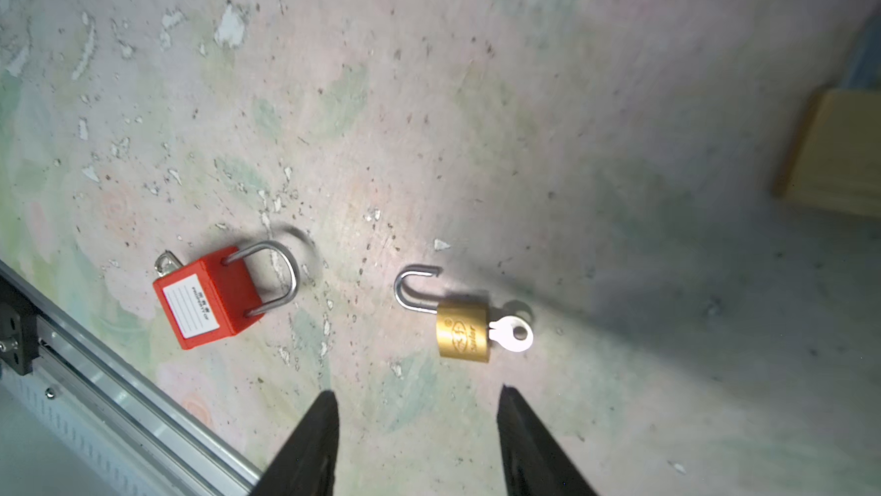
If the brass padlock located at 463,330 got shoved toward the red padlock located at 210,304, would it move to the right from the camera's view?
no
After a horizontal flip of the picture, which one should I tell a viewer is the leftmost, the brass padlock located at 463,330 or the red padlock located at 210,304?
the brass padlock
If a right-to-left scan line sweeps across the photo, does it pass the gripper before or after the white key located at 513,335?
after
